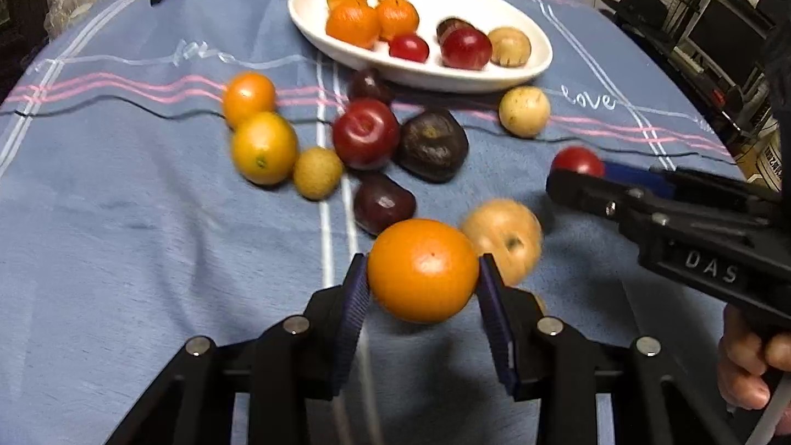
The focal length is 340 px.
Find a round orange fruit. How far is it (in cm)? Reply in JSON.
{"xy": [423, 269], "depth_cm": 10.3}
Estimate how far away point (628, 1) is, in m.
0.999
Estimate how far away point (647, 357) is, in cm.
5.7
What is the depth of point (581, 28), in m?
0.434
